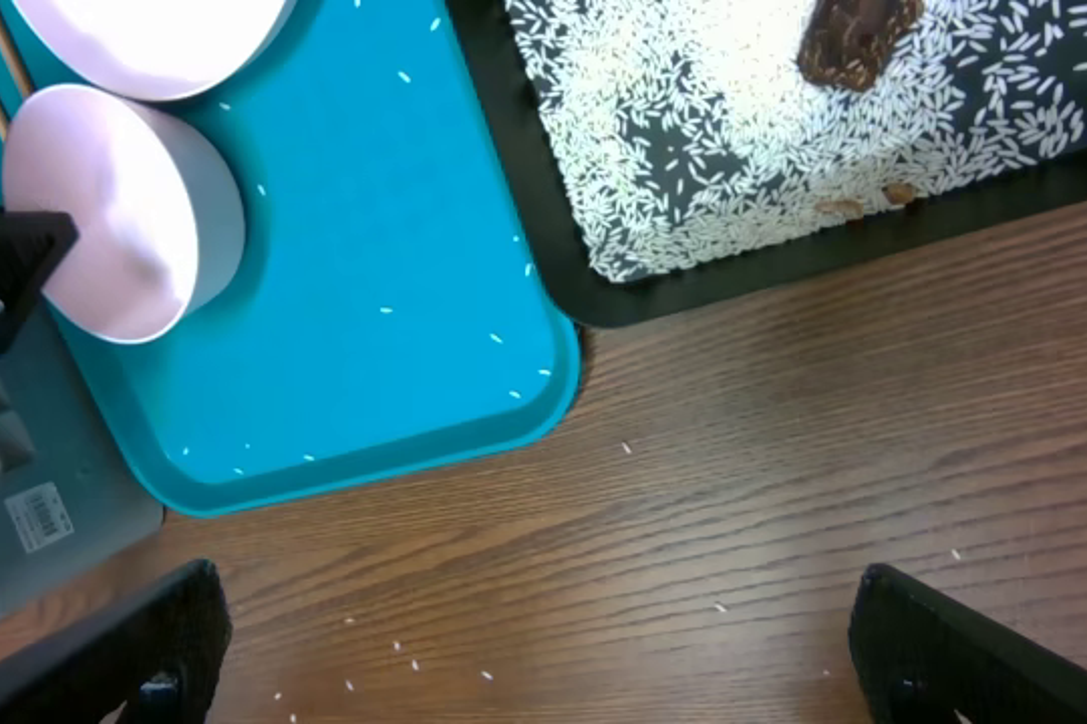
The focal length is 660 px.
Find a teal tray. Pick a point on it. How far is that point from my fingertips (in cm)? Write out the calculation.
Where the fingertips would meet: pixel (534, 599), depth ~ 9.5 cm
Teal tray: pixel (377, 360), depth ~ 33.5 cm
Ahead = object depth - fingertip depth = 33.5 - 9.5 = 24.0 cm
Right of the fingertips ~ -8.1 cm
Down from the fingertips ~ -3.4 cm
Straight-line distance = sqrt(ahead**2 + right**2 + down**2) = sqrt(24.0**2 + (-8.1)**2 + (-3.4)**2) = 25.6 cm
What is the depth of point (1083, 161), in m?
0.22
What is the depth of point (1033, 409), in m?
0.25
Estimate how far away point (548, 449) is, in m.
0.32
